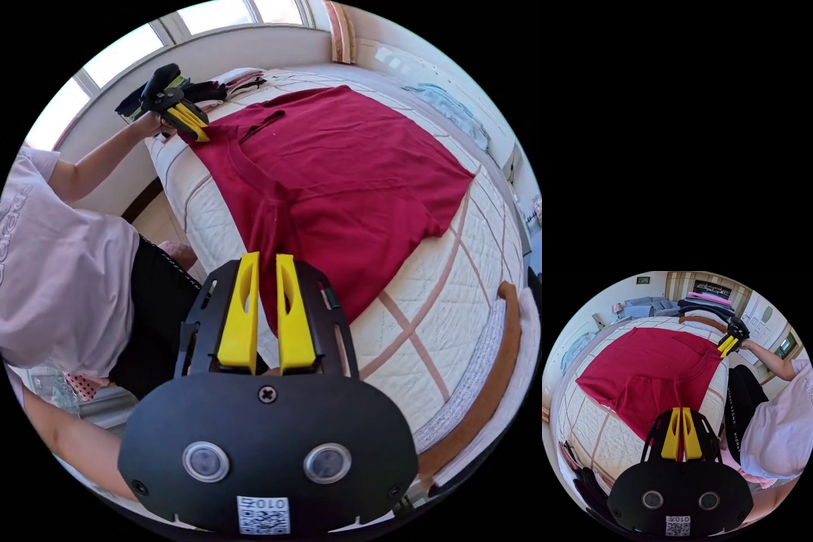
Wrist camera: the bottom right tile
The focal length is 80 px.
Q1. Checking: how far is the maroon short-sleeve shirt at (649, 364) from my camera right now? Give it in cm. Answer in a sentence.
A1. The maroon short-sleeve shirt at (649, 364) appears at a camera distance of 23.5 cm.

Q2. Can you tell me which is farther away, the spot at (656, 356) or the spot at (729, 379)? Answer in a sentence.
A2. Measured from the camera, the farther of the spot at (656, 356) and the spot at (729, 379) is the spot at (729, 379).

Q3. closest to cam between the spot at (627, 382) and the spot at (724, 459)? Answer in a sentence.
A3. The nearer to the camera, of the spot at (627, 382) and the spot at (724, 459), is the spot at (627, 382).

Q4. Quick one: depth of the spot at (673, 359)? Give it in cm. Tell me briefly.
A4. The spot at (673, 359) is at a depth of 25.8 cm.

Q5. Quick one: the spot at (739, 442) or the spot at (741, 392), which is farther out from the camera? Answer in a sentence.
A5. For the spot at (741, 392) versus the spot at (739, 442), the deeper object is the spot at (741, 392).

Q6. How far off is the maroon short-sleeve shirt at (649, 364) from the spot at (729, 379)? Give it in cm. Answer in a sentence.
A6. Between the spot at (729, 379) and the maroon short-sleeve shirt at (649, 364), the distance is 43.2 cm.

